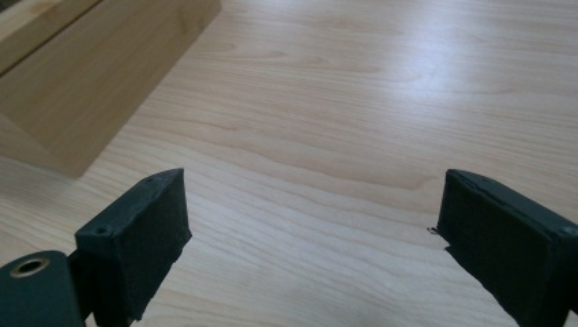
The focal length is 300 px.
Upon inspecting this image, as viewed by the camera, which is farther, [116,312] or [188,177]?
[188,177]

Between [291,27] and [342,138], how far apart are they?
148 millimetres

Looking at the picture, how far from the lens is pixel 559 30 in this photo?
257mm

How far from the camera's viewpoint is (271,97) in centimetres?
23.4

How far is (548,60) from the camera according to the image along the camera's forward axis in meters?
0.235

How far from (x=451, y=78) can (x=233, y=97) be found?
0.173 metres

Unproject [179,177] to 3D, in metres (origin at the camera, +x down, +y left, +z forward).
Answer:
(0.004, 0.031, 0.085)

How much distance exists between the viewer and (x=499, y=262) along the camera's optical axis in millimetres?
70

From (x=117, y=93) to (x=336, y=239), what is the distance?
18.5 cm

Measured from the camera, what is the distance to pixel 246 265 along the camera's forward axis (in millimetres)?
159

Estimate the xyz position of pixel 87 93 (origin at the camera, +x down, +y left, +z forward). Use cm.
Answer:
(-4.6, 13.2, 19.3)

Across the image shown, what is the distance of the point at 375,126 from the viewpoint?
0.686 ft

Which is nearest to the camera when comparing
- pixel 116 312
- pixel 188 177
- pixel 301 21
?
pixel 116 312

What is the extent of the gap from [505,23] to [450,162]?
17.8 centimetres

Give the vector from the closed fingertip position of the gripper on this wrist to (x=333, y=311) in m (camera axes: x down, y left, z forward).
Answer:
(0.066, -0.013, 0.031)

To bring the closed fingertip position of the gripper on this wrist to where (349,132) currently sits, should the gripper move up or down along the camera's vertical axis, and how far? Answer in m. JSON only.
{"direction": "up", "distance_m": 0.028}

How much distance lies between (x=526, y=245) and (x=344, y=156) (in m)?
0.136

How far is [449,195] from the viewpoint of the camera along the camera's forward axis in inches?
3.36

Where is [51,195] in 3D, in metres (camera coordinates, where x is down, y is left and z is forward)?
(0.021, 0.156, 0.193)

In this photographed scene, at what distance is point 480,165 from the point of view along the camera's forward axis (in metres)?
0.184

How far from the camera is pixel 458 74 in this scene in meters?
0.234

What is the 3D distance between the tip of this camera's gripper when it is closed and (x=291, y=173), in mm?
79

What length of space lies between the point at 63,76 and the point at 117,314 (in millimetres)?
172

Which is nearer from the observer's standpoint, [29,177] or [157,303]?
[157,303]

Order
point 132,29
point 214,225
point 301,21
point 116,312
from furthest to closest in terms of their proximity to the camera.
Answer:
point 301,21 → point 132,29 → point 214,225 → point 116,312

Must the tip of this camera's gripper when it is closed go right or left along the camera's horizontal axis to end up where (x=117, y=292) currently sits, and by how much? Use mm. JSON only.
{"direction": "left", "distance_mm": 45}

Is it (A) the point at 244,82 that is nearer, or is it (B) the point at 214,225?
(B) the point at 214,225
